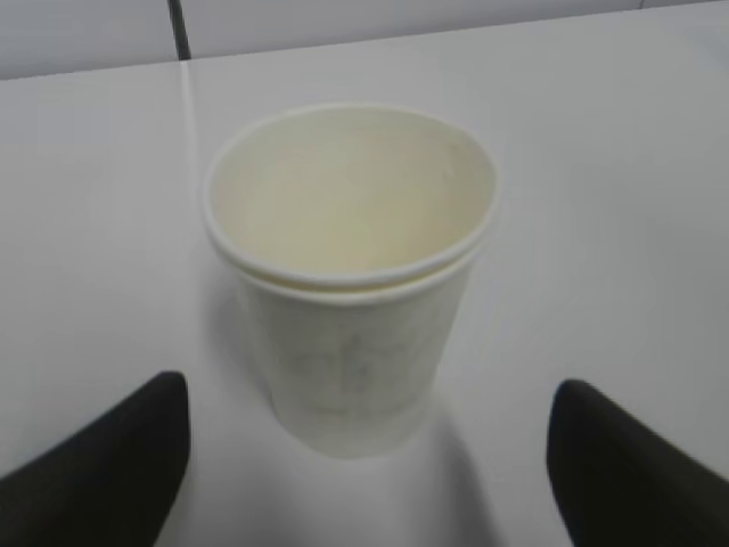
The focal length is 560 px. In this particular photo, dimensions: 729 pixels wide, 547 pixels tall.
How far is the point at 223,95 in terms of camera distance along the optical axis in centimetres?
33.8

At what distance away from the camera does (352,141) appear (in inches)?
6.45

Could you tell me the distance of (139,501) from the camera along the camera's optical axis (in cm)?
9.6

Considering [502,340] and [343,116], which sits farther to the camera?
[502,340]

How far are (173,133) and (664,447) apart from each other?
0.276 metres

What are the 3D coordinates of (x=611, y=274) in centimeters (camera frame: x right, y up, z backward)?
(9.9, -0.8, -22.6)

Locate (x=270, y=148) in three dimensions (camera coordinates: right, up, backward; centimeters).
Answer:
(-2.5, 2.8, -14.9)

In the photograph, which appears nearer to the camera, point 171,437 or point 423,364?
point 171,437

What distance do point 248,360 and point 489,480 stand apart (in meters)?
0.084

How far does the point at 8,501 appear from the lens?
0.072m

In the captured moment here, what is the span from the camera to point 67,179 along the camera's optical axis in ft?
0.876

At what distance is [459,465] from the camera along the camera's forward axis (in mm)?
162

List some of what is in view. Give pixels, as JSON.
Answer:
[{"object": "cup", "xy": [354, 286]}]

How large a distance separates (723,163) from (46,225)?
327 mm

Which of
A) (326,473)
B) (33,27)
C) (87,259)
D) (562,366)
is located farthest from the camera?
(33,27)

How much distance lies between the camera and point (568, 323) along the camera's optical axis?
0.673ft

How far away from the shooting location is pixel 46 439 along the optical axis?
0.166 metres
